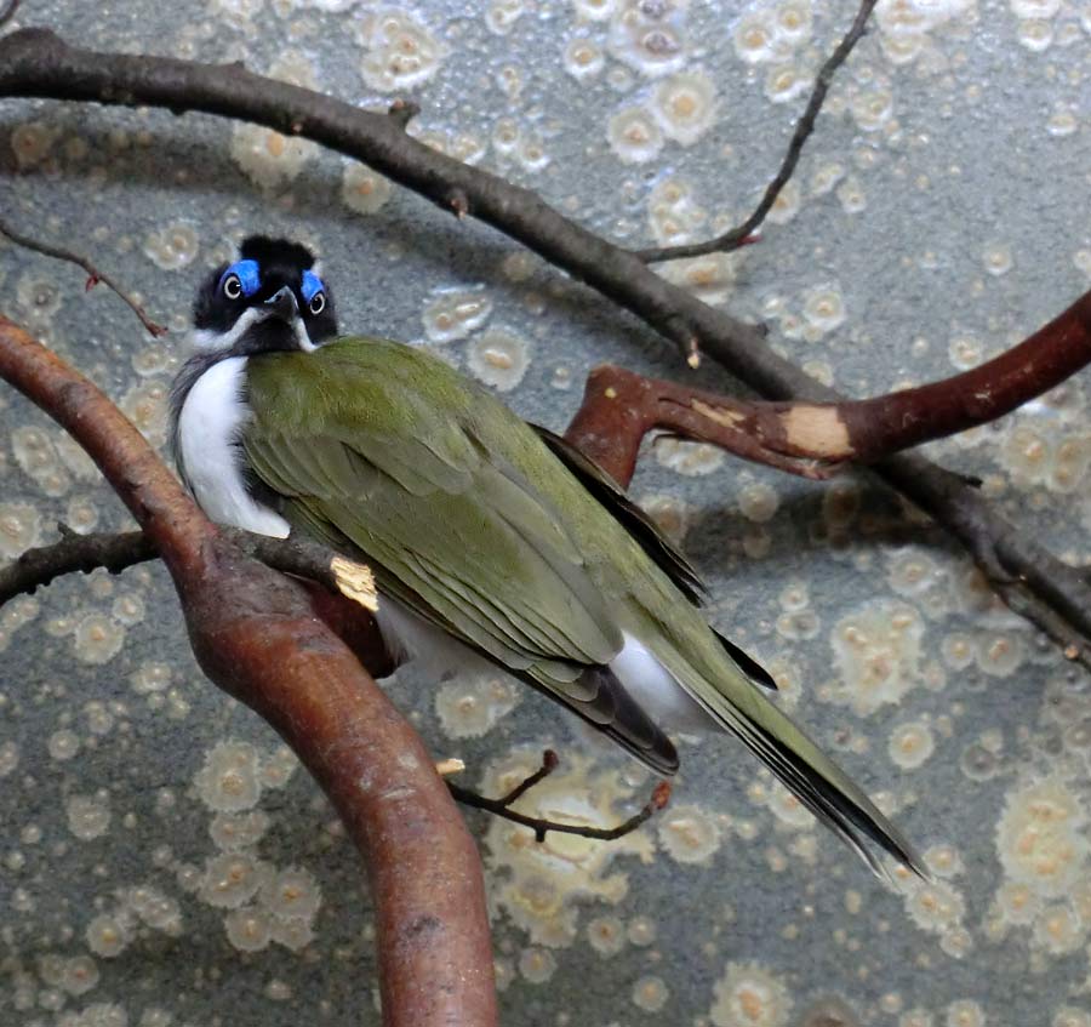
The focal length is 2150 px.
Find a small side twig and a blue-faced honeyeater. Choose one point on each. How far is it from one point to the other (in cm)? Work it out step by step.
Small side twig: at (552, 825), depth: about 64.4 cm
Blue-faced honeyeater: at (469, 528), depth: about 59.5 cm
Difference in the image plane: about 9.2 cm
Depth difference = 64.4 - 59.5 = 4.9 cm
Distance = sqrt(difference in the image plane^2 + depth difference^2) = sqrt(9.2^2 + 4.9^2) = 10.4 cm
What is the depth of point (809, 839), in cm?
71.8
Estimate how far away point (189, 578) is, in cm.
53.4
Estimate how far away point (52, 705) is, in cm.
71.5
